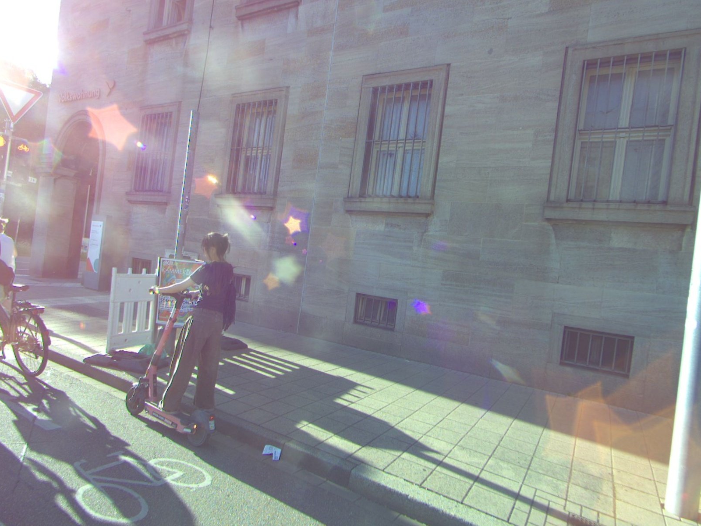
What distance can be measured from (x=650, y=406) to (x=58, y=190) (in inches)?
622

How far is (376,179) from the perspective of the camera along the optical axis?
8.14 metres

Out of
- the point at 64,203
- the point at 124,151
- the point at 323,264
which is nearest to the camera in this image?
the point at 323,264

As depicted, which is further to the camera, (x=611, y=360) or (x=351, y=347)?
(x=351, y=347)

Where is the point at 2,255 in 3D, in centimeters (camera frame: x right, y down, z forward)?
(-381, -7, 461)

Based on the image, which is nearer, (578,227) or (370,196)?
(578,227)

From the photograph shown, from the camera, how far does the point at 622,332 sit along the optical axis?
5.79m

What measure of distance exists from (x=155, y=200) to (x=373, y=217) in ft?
19.8

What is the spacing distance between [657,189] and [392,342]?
4.33 m

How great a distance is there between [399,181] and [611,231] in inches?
134

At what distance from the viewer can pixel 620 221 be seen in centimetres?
584

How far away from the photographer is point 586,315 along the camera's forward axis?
600 centimetres

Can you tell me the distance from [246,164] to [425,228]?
4.35 m

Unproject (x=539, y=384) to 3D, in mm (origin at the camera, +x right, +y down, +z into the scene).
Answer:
(2674, 1656, 6189)

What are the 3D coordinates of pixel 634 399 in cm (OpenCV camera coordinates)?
(365, 170, 565)

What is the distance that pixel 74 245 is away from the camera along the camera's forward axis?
14225 mm

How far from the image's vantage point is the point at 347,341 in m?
7.75

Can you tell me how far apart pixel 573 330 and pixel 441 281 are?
199 centimetres

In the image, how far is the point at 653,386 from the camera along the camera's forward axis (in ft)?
18.3

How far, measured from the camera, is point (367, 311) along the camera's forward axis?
7875 mm

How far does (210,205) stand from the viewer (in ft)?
32.0

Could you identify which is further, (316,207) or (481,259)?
(316,207)

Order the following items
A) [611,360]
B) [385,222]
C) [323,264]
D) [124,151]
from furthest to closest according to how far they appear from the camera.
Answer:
[124,151] > [323,264] > [385,222] > [611,360]
